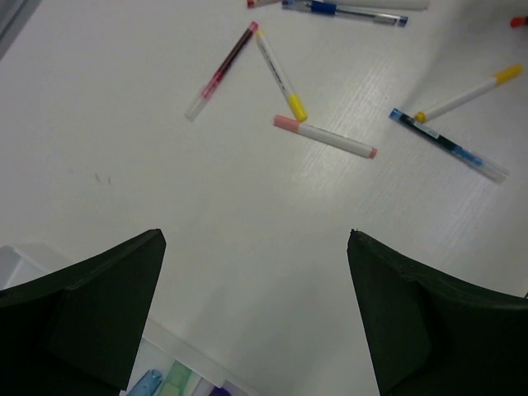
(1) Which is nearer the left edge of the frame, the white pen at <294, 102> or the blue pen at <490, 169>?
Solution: the white pen
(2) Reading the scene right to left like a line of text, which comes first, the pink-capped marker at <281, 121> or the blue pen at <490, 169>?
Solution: the blue pen
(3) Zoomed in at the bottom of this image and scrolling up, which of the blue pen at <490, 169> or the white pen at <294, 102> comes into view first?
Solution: the blue pen
